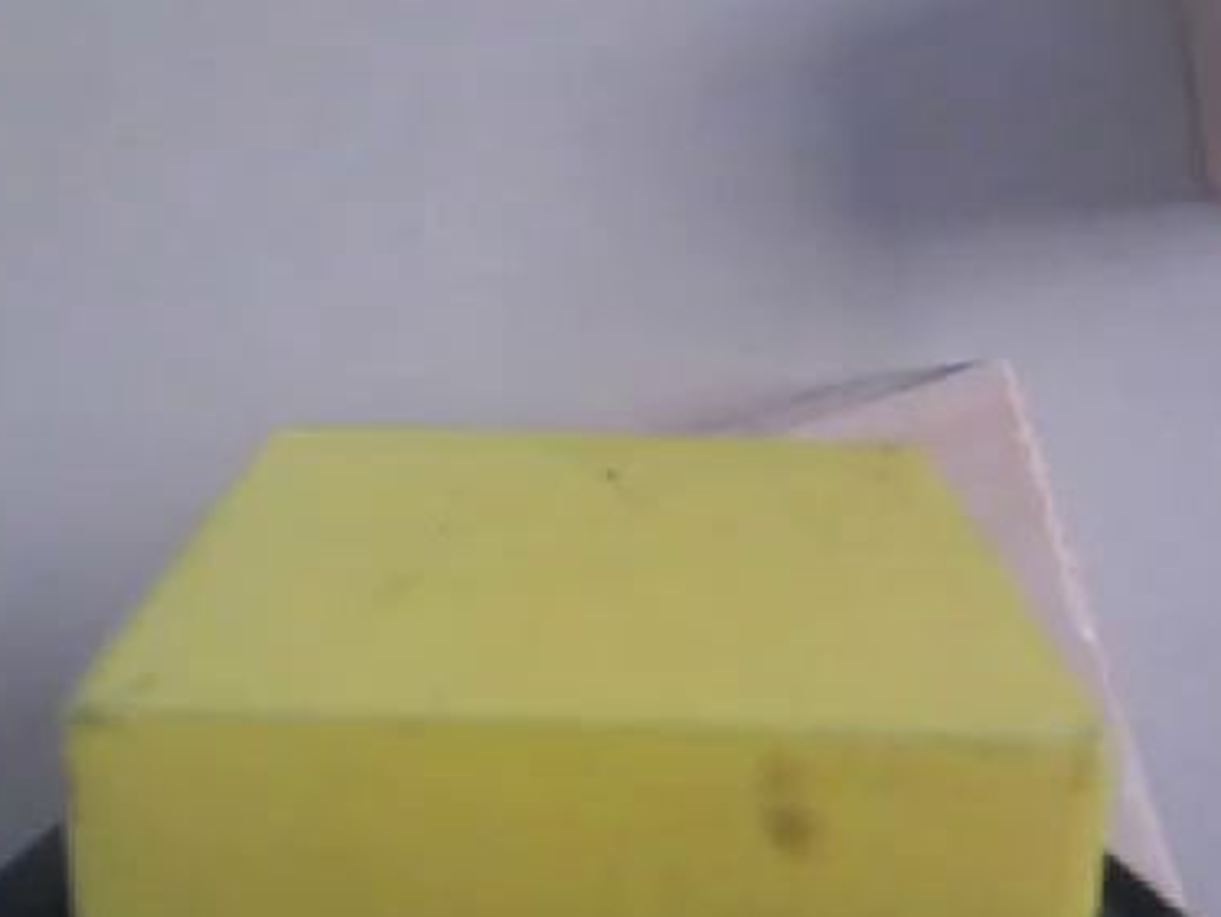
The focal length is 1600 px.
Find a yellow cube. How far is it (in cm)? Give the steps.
Position in the image: (592, 820)
Endpoints: (76, 890), (1095, 890)
Size in the image = 1095 − 76 = 1019 px
Real size ≈ 5.2 cm
Distance = focal length × real size ÷ size in the image = 1600 × 5.2 ÷ 1019 = 8.2 cm
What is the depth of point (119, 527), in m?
0.28
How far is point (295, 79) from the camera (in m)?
0.27
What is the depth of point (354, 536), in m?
0.10
